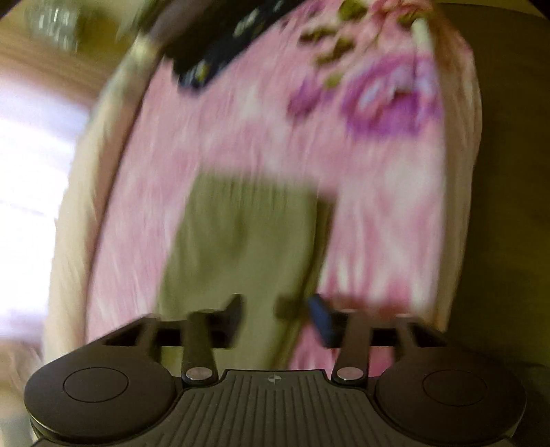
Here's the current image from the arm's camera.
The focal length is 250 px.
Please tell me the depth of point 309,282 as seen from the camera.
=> about 186 millimeters
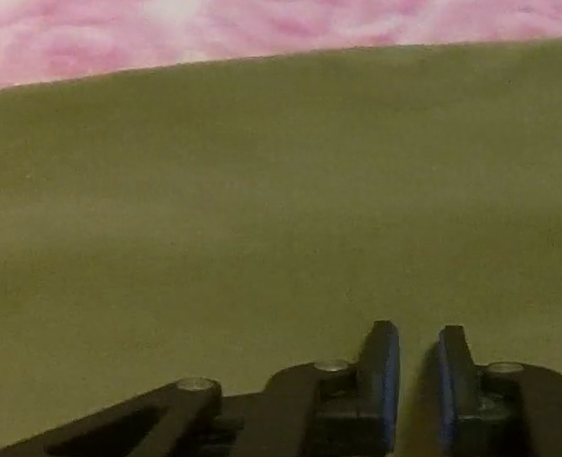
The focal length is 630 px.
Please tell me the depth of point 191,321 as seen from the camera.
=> about 165 millimeters
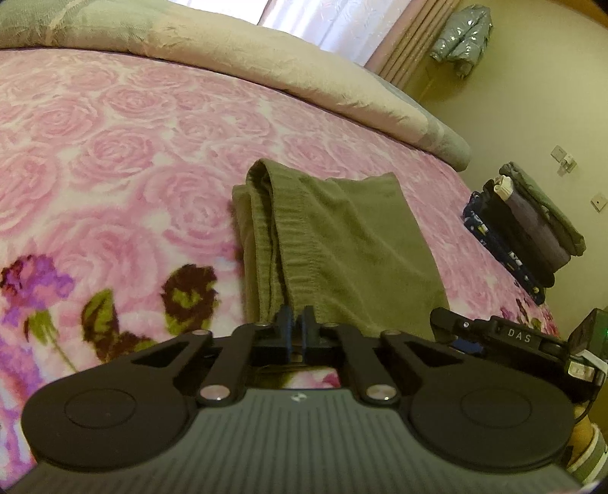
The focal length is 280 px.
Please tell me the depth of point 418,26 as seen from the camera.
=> about 1438 millimeters
